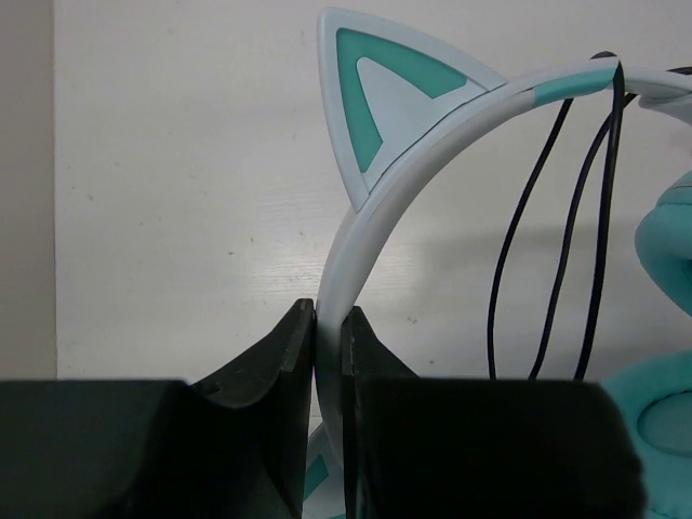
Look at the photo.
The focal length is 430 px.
What is the true 3D distance from the spot at [616, 244] to the spot at [545, 97]?
292 millimetres
Is the spot at [48, 256] farther from the camera than the whitish headband at [368, 227]? Reply YES or NO.
YES
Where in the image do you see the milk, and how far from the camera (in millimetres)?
Not visible
